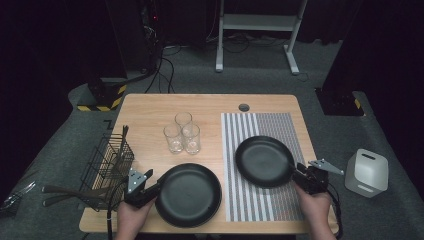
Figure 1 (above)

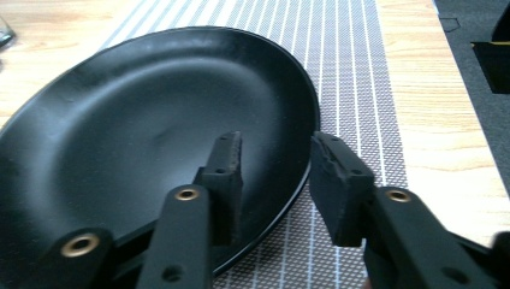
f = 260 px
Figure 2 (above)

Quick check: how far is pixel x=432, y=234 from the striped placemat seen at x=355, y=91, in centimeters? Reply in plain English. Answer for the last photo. Around 15.6 cm, point to point.
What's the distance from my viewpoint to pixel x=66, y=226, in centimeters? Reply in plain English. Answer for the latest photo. Estimated at 14.9 cm.
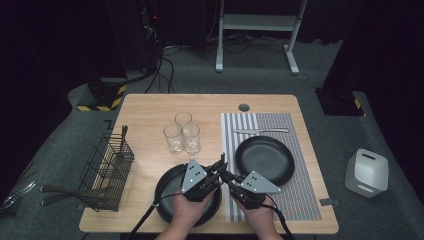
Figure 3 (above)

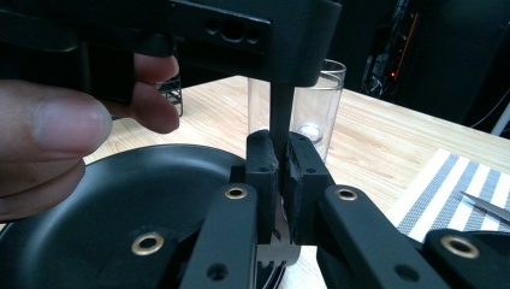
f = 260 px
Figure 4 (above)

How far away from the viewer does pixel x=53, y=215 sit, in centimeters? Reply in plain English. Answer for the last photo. That's 21.5 cm.
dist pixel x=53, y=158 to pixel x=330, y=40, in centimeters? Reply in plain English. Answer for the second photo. Close to 24.0 cm.
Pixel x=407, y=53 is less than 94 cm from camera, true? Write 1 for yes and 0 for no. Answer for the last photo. 0
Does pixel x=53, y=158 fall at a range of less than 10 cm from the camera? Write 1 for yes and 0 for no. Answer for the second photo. 0
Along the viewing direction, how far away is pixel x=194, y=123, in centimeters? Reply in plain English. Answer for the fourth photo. That's 42.4 cm.
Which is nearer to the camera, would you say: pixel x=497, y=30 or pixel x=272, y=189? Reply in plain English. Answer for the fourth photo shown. It's pixel x=272, y=189.
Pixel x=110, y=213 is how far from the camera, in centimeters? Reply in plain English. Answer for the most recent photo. The depth is 22.9 cm.
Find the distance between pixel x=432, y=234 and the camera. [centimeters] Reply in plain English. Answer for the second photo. 5.6 cm.
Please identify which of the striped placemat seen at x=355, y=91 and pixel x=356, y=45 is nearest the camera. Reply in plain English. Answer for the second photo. Looks like the striped placemat seen at x=355, y=91.
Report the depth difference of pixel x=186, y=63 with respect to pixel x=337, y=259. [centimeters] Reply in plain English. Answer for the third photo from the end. Roughly 9.5 cm farther from the camera.
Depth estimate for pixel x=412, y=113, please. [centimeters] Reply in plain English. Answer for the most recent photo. Close to 47.6 cm.
